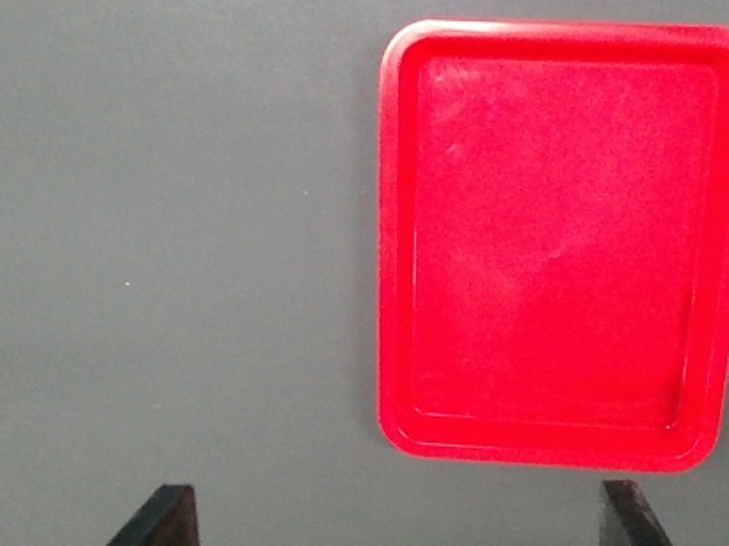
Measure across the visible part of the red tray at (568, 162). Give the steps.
Real span ≈ 32.9 cm
Opposite edges: (561, 462), (575, 23)
Apparent span = sqrt((575 - 561)^2 + (462 - 23)^2) = 439 px
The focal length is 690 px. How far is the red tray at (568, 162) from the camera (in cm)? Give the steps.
Depth = focal length * real span / apparent span = 690 * 32.9 / 439 = 51.7 cm
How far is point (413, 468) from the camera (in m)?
0.58
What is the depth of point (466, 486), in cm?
58.5
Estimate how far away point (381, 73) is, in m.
0.49
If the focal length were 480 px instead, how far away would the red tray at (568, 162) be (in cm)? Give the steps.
Depth = focal length * real span / apparent span = 480 * 32.9 / 439 = 36.0 cm
